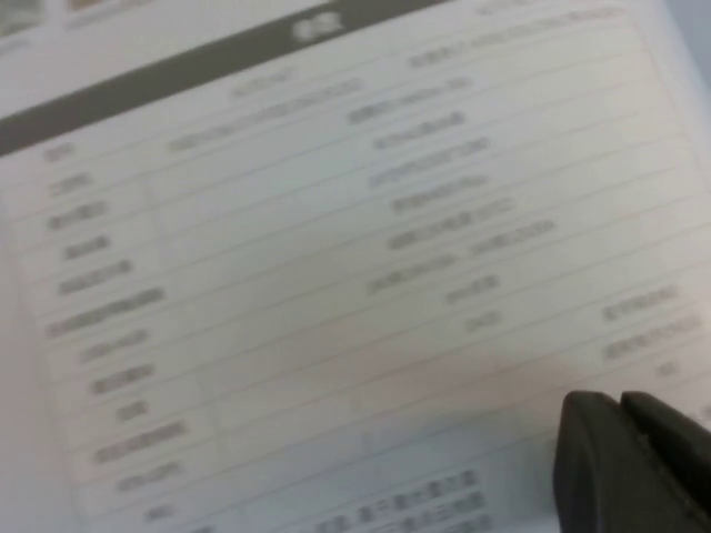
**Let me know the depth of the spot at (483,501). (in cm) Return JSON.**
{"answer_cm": 14}

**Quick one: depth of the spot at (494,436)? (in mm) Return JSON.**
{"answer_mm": 145}

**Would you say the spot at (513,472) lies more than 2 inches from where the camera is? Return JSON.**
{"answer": true}

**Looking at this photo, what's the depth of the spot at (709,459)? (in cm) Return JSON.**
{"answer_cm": 9}

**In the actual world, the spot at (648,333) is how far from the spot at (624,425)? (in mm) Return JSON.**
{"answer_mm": 58}

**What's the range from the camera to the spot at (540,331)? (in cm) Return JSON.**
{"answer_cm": 15}

